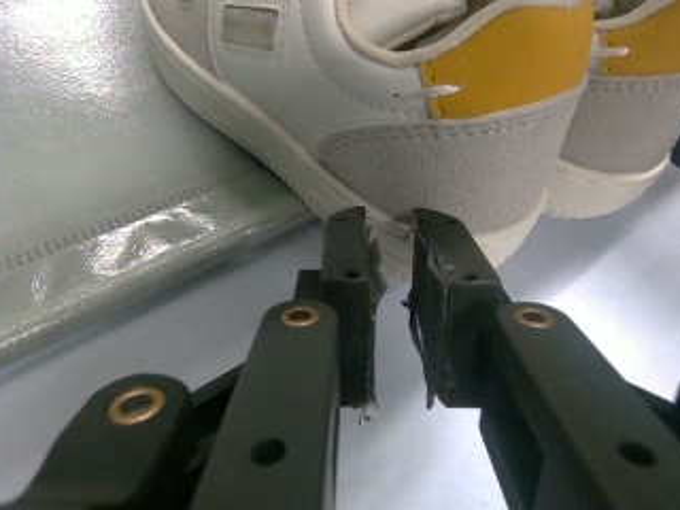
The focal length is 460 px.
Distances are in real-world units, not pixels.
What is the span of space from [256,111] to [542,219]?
11.4 centimetres

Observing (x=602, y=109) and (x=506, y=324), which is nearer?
(x=506, y=324)

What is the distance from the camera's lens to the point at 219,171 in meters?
0.150

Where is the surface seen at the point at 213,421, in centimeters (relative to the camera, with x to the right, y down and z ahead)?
(-1.9, 2.5, 7.0)

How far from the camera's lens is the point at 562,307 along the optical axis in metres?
0.155

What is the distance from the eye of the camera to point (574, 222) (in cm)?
17.5

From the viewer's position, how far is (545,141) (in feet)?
0.345

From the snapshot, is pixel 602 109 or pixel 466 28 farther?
pixel 602 109

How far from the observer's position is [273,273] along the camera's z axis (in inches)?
5.46

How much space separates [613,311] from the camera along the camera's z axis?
0.519 ft

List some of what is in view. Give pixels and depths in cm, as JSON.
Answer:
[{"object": "silver shelf liner", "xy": [71, 213], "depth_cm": 13.3}]

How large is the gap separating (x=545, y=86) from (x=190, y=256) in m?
0.099

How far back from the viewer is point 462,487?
0.392 feet

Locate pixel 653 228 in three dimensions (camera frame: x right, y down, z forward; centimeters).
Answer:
(12.9, -1.1, 18.3)

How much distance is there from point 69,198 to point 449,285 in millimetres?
113

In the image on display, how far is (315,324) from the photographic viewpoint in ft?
0.240

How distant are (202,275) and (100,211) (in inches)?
1.35

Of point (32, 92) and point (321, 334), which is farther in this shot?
point (32, 92)
